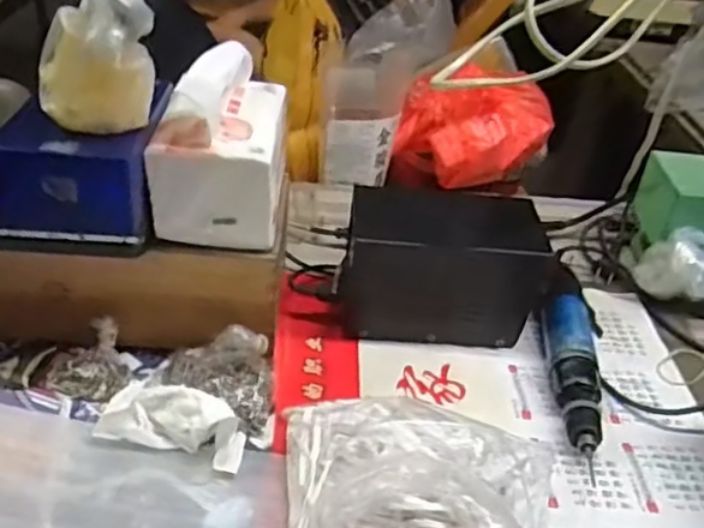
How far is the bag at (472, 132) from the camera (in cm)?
87.8
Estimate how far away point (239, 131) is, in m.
0.51
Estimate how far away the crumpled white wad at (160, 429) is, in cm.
50.3
